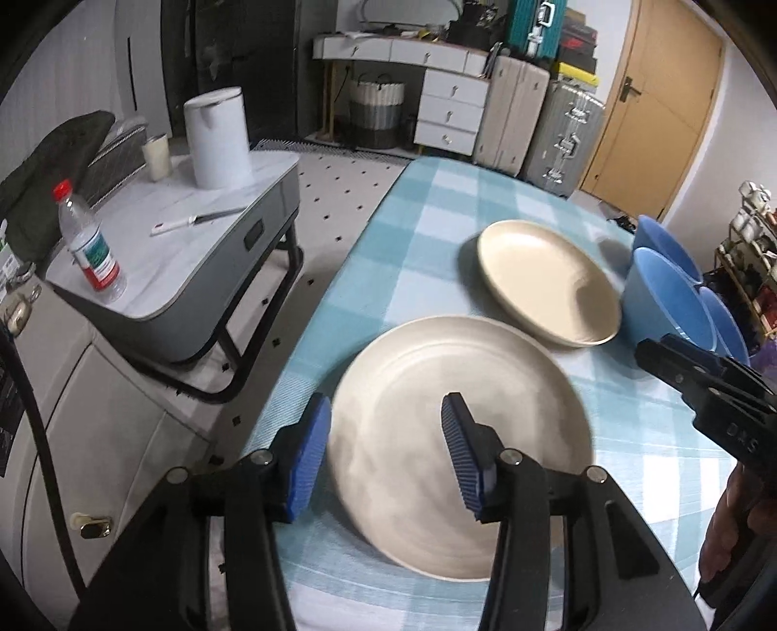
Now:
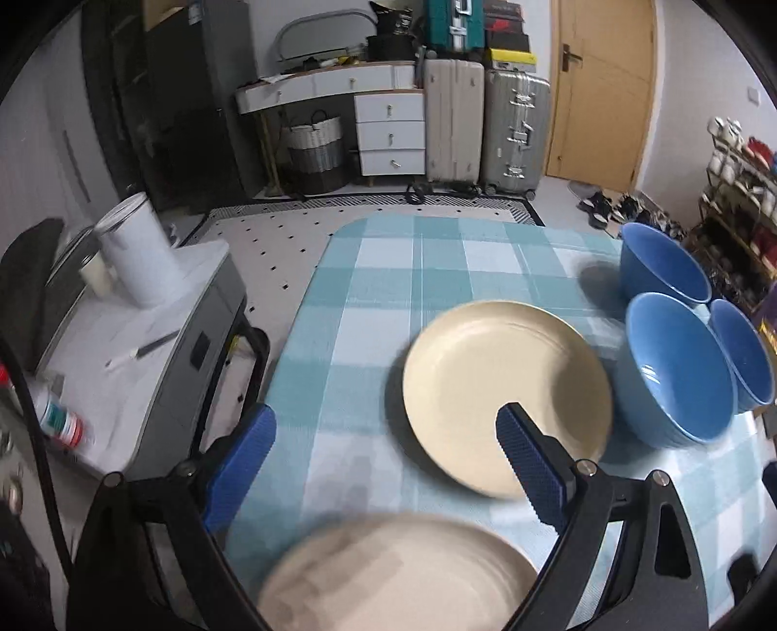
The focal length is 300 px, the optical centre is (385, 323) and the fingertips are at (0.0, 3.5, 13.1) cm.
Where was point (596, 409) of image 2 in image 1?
[609, 313]
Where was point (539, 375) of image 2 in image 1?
[567, 284]
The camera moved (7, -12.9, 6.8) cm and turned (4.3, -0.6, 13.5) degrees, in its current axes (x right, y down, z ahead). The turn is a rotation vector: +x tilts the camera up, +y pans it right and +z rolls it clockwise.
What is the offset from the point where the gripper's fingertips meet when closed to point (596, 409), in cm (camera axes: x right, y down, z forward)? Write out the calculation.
In image 1: (609, 313)
Lens distortion: too large to triangulate
Depth by eye ~ 21.5 cm
Right of the camera ~ 19.2 cm
Down from the camera ~ 7.9 cm
From the fingertips = (right, down, depth) - fingertips = (19.2, 7.9, 21.5) - (0.0, 3.5, 13.1) = (19.2, 4.4, 8.4) cm
Between the fingers? no
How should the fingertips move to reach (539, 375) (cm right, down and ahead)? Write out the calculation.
In image 1: (567, 284)
Lens distortion: too large to triangulate
Depth by eye ~ 26.2 cm
Right of the camera ~ 15.0 cm
Down from the camera ~ 5.2 cm
From the fingertips = (right, down, depth) - fingertips = (15.0, 5.2, 26.2) - (0.0, 3.5, 13.1) = (15.0, 1.7, 13.1) cm
Between the fingers? no
